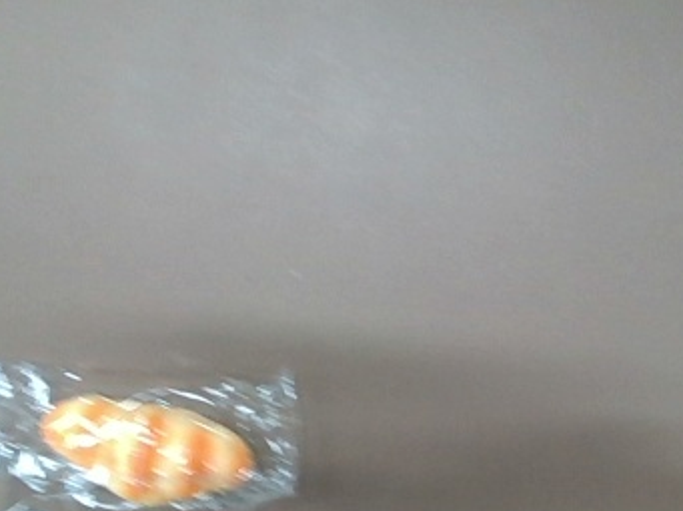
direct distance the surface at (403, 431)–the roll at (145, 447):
7 inches
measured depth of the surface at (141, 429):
18 inches
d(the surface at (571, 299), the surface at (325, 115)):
8 inches
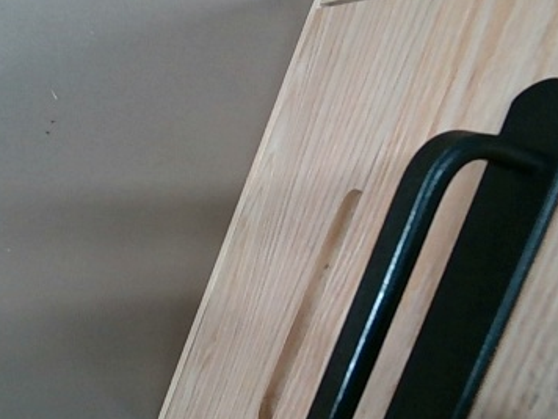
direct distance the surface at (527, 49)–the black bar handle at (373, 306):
4 inches
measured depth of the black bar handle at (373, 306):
6 inches
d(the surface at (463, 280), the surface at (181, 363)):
11 inches
